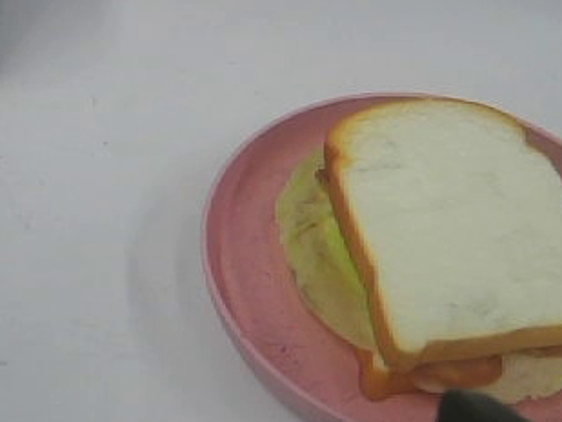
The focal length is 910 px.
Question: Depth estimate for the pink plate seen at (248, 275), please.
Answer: Around 17.1 inches

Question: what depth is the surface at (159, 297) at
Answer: Around 17.0 inches

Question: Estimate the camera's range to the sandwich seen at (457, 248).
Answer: Around 15.6 inches

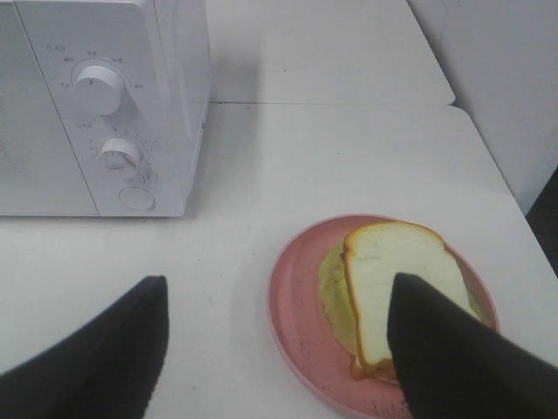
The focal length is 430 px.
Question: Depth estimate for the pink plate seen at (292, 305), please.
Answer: Around 16.8 inches

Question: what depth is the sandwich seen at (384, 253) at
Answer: Around 16.2 inches

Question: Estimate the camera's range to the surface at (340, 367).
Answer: Around 15.3 inches

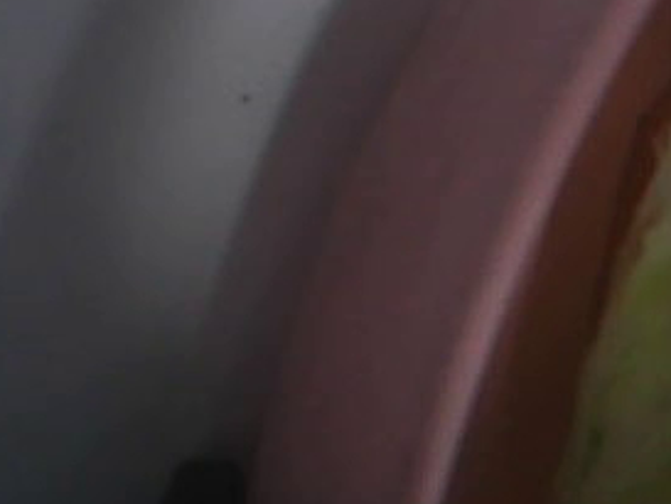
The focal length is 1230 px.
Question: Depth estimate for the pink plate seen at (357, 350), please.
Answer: Around 3.4 inches

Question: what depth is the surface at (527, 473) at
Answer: Around 4.8 inches

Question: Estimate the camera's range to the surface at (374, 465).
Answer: Around 3.3 inches

